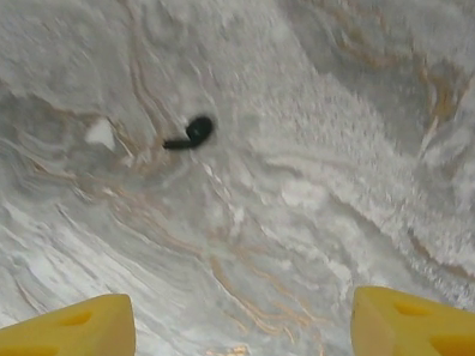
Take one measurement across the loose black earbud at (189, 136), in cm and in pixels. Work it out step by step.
True span: about 3.0 cm
Edges: (173, 150), (213, 119)
Span in the image = sqrt((213 - 173)^2 + (150 - 119)^2) = 51 px
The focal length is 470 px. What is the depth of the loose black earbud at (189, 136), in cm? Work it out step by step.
Distance = focal length * true span / span in the image = 470 * 3.0 / 51 = 27.6 cm
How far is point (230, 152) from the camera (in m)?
0.265
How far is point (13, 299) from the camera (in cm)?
29.5
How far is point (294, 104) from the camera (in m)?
0.258
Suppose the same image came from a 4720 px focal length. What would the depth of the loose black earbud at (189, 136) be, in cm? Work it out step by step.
Distance = focal length * true span / span in the image = 4720 * 3.0 / 51 = 277.6 cm
